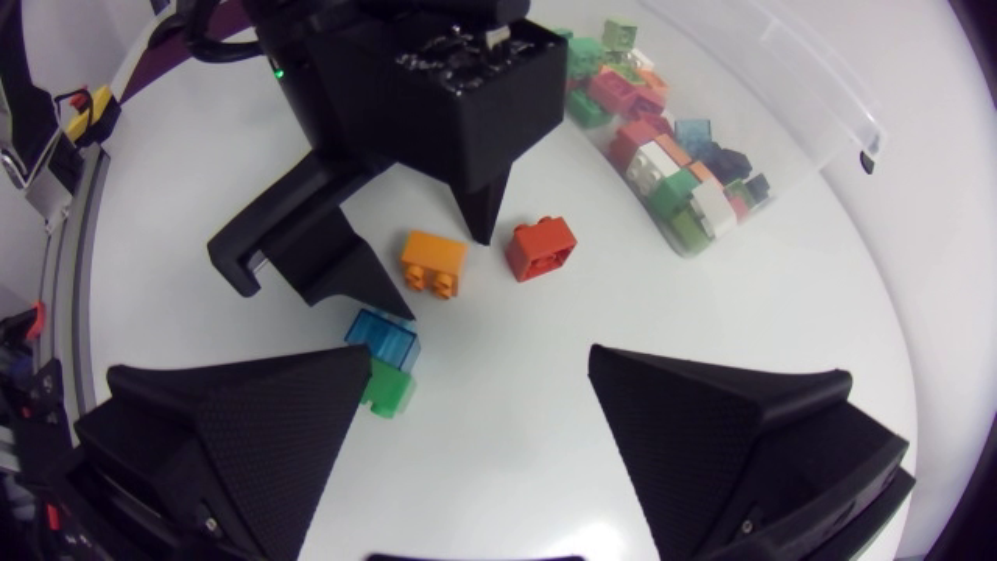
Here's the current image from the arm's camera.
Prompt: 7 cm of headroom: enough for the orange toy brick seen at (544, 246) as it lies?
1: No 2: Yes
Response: 2

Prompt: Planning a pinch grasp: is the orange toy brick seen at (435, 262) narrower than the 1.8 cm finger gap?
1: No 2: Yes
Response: 1

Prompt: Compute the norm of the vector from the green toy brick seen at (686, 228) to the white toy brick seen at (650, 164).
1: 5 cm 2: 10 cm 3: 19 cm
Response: 1

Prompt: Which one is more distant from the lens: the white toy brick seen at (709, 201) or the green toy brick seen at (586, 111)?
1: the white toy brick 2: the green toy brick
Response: 2

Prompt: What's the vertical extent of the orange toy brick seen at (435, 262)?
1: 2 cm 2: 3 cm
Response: 2

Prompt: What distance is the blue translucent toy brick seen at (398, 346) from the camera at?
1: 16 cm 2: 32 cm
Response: 1

